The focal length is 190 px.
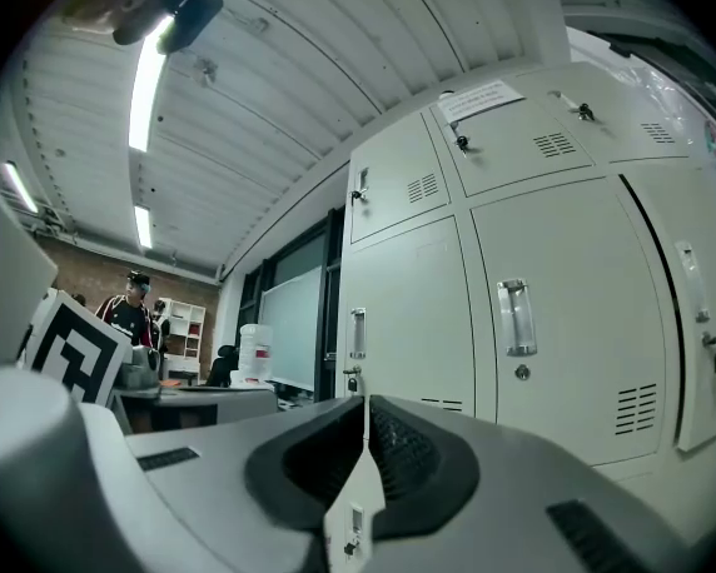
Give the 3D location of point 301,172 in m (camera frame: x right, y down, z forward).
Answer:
(-0.601, -1.210, 1.810)

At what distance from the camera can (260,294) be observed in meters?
2.810

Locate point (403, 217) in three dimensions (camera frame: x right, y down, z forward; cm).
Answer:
(10.3, -16.1, 41.5)

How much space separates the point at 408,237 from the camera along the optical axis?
1.288ft

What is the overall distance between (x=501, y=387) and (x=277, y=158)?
2238mm

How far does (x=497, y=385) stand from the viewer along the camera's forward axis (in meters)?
0.214

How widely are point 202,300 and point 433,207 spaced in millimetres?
4650

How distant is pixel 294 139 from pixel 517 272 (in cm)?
197.2

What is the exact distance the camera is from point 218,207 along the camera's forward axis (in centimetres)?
213.1

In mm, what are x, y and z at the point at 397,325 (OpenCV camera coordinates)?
(77, 77, 357)

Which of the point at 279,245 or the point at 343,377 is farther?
the point at 279,245

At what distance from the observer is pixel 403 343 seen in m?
0.338

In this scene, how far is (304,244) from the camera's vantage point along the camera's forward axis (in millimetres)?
2376

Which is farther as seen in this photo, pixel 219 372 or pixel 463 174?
pixel 219 372

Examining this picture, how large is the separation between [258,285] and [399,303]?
300.3 cm

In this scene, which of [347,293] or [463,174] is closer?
[463,174]

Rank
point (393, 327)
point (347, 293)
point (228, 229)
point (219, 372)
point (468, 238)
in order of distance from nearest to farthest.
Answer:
point (468, 238), point (393, 327), point (347, 293), point (219, 372), point (228, 229)

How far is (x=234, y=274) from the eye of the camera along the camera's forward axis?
3.365 metres

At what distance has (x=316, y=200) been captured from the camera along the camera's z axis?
1801 mm

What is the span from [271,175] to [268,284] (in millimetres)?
1631

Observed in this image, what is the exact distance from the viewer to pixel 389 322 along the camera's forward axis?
37.0 centimetres

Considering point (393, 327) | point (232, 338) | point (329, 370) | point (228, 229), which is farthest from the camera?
point (232, 338)

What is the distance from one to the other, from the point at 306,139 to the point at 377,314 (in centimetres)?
184.5
